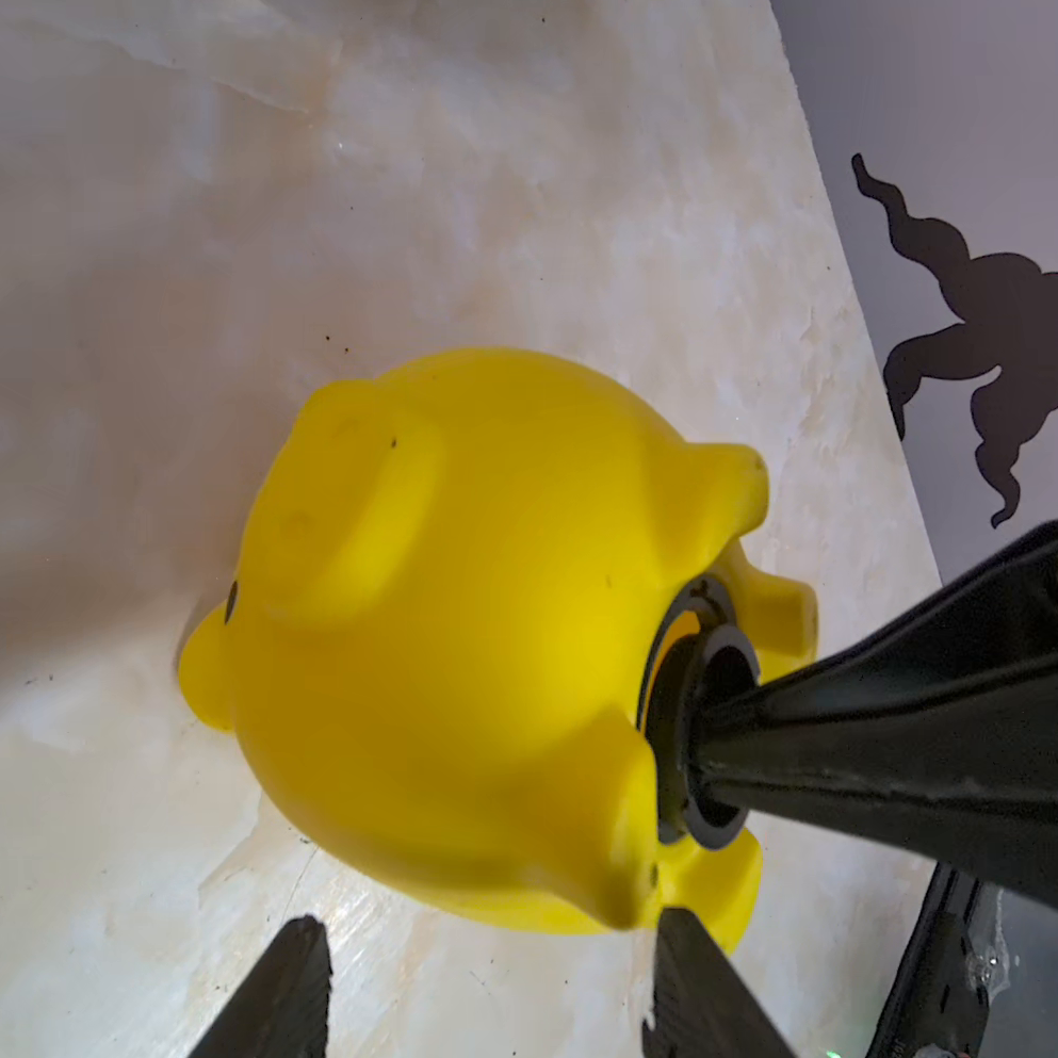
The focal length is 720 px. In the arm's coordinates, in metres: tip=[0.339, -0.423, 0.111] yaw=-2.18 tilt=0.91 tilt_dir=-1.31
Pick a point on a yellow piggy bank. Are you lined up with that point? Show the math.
Yellow piggy bank: pixel (486, 518)
Spot straight below the gripper: (229, 843)
Gap right in the image ≈ 0.001 m
Gap up in the image ≈ 0.057 m
Image right, in the arm's axes = (cos(yaw), sin(yaw)) = (cos(-2.18), sin(-2.18)) = (-0.572, -0.820)
Image up, in the arm's axes = (-sin(yaw), cos(yaw)) = (0.820, -0.572)
Move = gap right · image right + gap up · image up = 0.001 · (-0.572, -0.820) + 0.057 · (0.820, -0.572) = (0.046, -0.033) m
Target = tip + move = (0.339, -0.423) + (0.046, -0.033) = (0.385, -0.456) m
Length of the move = √(0.046² + (-0.033)²) = 0.057 m
Lined up (within 0.02 m)? 0.057 ≥ 0.02, so no
